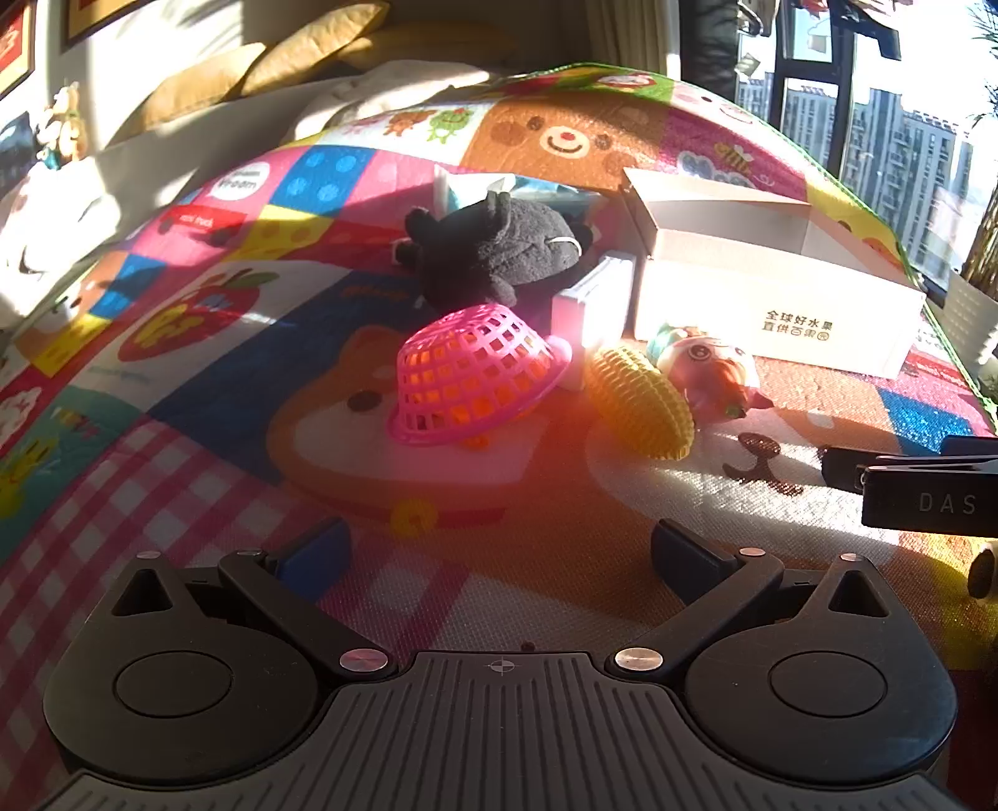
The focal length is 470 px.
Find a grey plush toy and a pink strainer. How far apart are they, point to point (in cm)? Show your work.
Grey plush toy: at (500, 243), depth ≈ 20.7 cm
Pink strainer: at (473, 370), depth ≈ 16.2 cm
Gap across the image ≈ 6.4 cm
Depth gap = 20.7 - 16.2 = 4.5 cm
Total distance = sqrt(gap across the image^2 + depth gap^2) = sqrt(6.4^2 + 4.5^2) = 7.8 cm
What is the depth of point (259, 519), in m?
0.15
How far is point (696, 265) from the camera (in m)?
0.22
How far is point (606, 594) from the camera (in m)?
0.14
